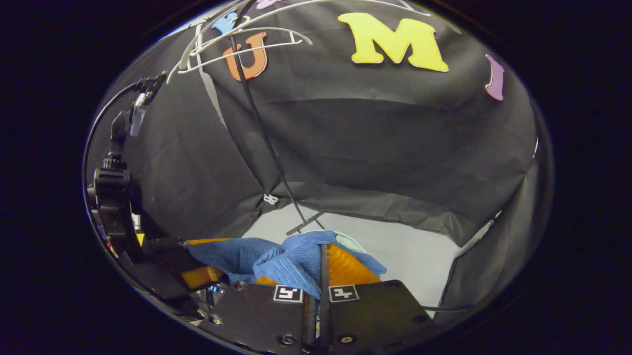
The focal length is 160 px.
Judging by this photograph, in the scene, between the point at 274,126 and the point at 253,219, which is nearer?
the point at 274,126

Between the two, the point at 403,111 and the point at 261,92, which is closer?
the point at 403,111

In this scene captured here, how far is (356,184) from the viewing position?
0.921 metres

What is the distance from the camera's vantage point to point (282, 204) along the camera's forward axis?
1.026 metres

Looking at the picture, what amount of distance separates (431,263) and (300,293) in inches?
35.86

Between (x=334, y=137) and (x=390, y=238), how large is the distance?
681 millimetres

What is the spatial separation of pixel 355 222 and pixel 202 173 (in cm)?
101.9

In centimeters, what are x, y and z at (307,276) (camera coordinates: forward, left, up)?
(7.9, 0.6, -6.5)

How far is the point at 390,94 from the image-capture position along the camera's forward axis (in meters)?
0.442

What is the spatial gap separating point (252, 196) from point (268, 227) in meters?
0.262

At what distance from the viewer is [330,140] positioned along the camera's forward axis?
0.708 m

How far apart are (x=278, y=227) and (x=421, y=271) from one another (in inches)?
36.82

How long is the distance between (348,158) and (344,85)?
1.293ft

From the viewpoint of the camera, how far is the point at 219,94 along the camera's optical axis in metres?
0.684

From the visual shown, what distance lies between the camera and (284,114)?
2.201 feet

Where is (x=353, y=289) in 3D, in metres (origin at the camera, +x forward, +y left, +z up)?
(0.064, -0.019, -0.065)

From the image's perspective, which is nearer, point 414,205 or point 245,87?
point 245,87

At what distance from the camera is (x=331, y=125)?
0.645 m

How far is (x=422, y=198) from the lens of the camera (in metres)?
0.831

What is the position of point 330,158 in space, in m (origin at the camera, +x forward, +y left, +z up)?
(0.793, -0.068, 0.137)

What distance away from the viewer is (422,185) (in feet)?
2.448

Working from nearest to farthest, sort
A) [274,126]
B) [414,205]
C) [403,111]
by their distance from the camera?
[403,111]
[274,126]
[414,205]

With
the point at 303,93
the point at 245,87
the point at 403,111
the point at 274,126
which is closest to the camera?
the point at 245,87
